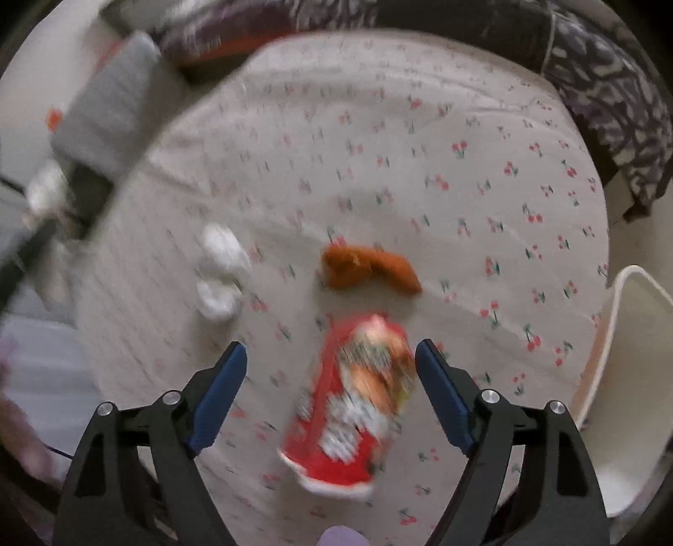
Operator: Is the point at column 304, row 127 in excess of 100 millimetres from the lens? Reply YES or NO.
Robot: YES
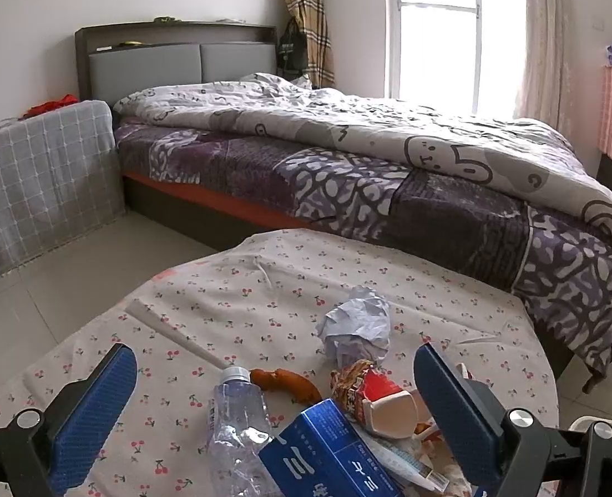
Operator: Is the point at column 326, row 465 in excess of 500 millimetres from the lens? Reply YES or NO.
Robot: NO
